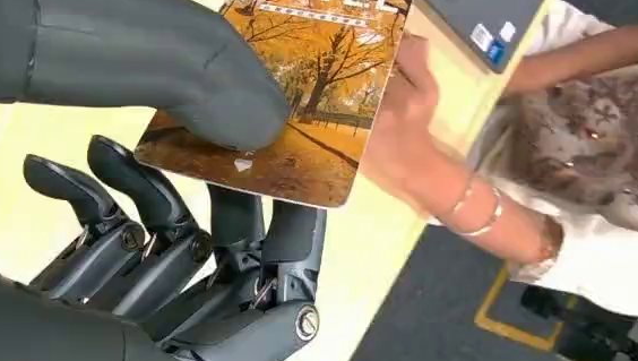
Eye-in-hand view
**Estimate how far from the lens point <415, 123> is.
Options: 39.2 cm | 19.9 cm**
39.2 cm

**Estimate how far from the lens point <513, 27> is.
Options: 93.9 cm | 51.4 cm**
51.4 cm

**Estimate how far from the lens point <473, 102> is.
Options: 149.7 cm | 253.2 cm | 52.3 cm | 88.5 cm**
52.3 cm

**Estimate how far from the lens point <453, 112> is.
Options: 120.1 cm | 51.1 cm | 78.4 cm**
51.1 cm

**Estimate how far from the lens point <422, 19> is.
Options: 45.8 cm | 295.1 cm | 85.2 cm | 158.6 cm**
45.8 cm

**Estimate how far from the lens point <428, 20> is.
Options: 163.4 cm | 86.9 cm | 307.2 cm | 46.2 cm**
46.2 cm

